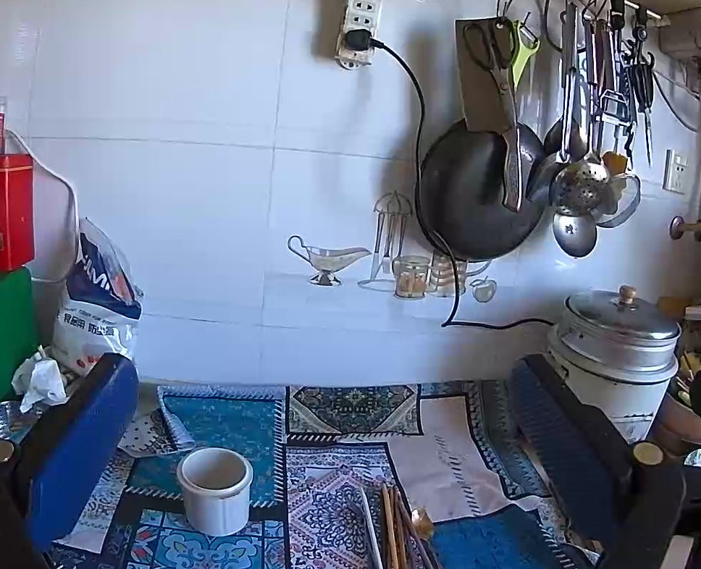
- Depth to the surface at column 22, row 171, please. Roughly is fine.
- 56 centimetres
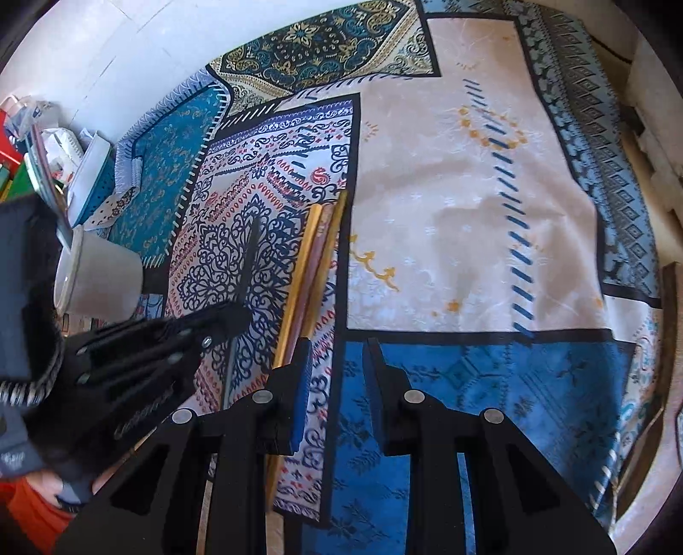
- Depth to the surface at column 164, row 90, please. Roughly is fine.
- 24 centimetres
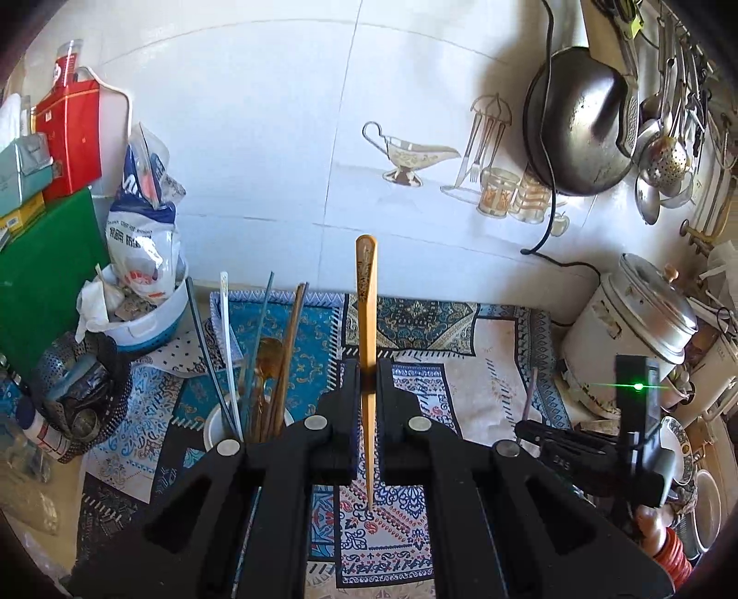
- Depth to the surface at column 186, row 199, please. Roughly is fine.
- 35 centimetres
